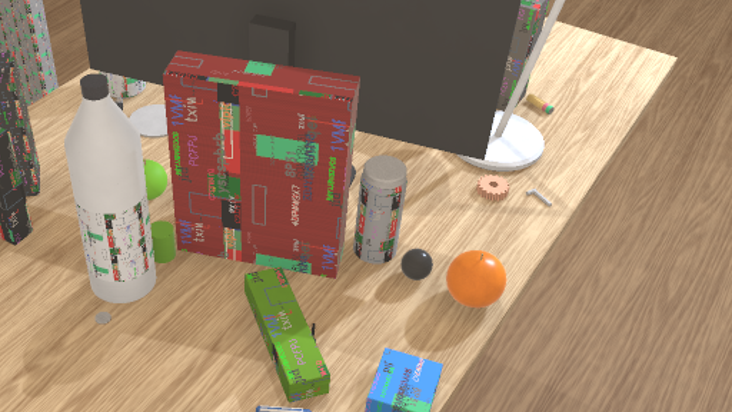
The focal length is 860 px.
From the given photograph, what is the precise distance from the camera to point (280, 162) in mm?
1049

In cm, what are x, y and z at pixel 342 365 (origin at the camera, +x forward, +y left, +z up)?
(104.9, 2.9, -19.6)

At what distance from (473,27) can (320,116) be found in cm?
21.7

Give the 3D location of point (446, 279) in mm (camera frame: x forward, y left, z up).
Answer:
(1133, -104, -96)

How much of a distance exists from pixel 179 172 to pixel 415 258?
1.081ft

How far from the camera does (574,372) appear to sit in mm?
2294

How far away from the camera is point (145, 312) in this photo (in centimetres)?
108.4

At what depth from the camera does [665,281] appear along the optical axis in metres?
2.592

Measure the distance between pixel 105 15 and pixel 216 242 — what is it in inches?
14.27

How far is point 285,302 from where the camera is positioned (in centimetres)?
107.2

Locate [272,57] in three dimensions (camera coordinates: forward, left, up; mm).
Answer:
(1130, 123, 194)

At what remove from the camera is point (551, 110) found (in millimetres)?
1502

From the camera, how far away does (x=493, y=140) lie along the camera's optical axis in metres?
1.405

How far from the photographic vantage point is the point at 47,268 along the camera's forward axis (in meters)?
1.128

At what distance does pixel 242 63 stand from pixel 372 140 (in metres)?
0.423

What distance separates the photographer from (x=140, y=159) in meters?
0.990
